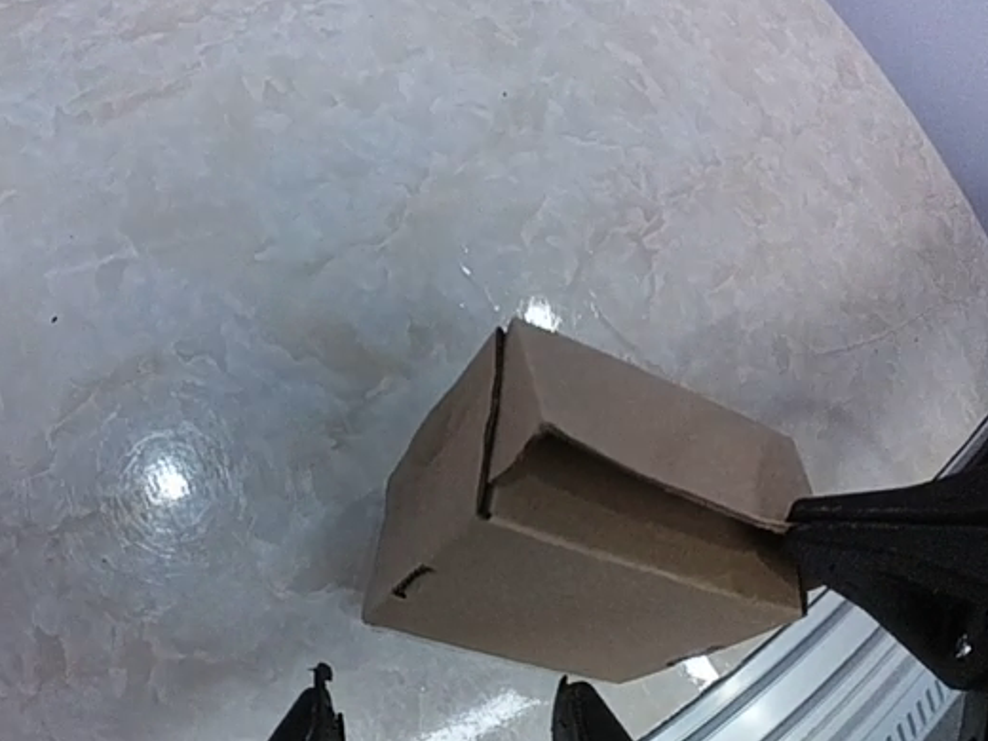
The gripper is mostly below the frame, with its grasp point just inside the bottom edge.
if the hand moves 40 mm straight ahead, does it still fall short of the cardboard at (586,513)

Yes

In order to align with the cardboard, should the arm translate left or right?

Right

